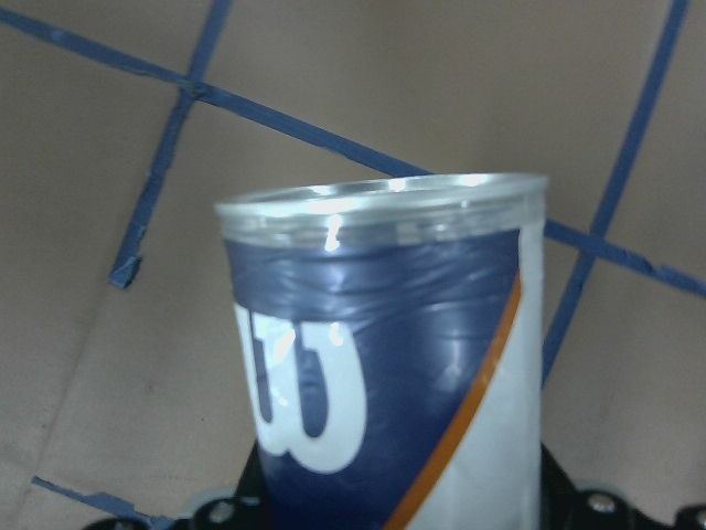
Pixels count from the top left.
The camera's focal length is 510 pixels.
- I'd like to know which is nearer the camera: the point at (485, 327) or the point at (287, 77).
= point at (485, 327)
- I'd like to know which is nearer the camera: the point at (480, 421) or the point at (289, 182).
= point at (480, 421)
- I'd like to know which is nearer the camera: the point at (148, 131) or the point at (302, 346).
= point at (302, 346)
- I'm wondering how far the point at (480, 421) is from the point at (287, 77). (in centimetres) Number only.
= 23.3
- depth from camera for the point at (482, 166)
(in centimetres) Number only.
= 28.8
- Find the real distance, not the image one, between the point at (302, 346) and the point at (485, 327). (in centimetres) Number only.
= 3.9
